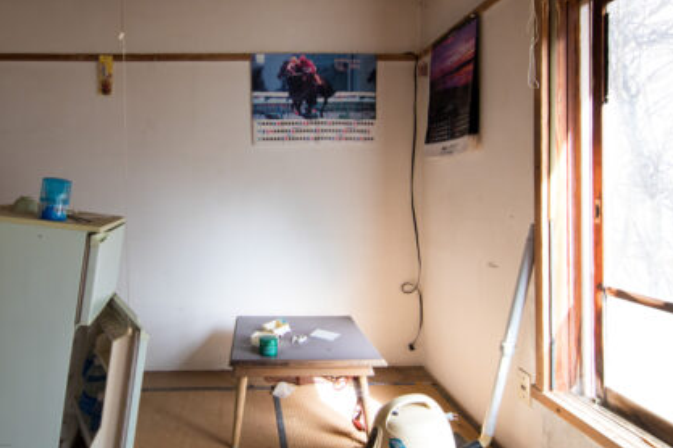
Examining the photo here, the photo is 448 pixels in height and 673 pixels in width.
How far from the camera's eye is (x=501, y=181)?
2625 mm

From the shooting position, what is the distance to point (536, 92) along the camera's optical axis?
7.42 ft

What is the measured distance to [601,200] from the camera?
2.16m

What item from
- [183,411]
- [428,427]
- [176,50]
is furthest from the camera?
[176,50]

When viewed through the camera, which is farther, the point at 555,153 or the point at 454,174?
the point at 454,174

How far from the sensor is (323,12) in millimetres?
3527

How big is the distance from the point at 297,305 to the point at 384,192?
994 mm

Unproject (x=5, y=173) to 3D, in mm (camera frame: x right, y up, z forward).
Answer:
(-2283, 356, 3057)

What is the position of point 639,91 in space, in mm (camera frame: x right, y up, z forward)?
(995, 449, 1979)

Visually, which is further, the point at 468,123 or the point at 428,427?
the point at 468,123

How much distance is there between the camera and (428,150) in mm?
3316

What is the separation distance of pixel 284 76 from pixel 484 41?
127 cm

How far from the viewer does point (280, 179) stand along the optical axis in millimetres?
3465

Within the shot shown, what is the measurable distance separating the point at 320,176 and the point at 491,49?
4.25ft

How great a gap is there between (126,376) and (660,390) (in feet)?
6.35

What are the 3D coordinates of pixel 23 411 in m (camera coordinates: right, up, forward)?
(-1.22, -0.74, 1.72)

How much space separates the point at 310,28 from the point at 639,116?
218 centimetres

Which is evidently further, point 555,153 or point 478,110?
point 478,110

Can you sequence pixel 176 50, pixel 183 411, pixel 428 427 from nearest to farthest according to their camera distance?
pixel 428 427 → pixel 183 411 → pixel 176 50

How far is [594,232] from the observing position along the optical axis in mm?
2165

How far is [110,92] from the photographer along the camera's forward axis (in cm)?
320

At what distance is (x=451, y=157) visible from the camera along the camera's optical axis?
10.4 ft

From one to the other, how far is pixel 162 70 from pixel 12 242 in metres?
1.93
